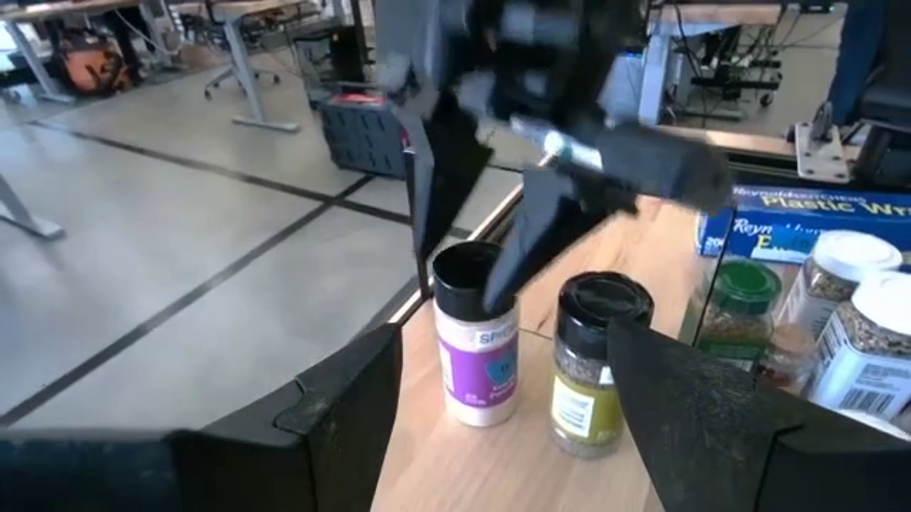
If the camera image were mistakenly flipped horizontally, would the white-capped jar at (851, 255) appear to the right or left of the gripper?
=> left
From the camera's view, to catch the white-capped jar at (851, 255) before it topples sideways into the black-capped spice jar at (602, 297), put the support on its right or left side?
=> left
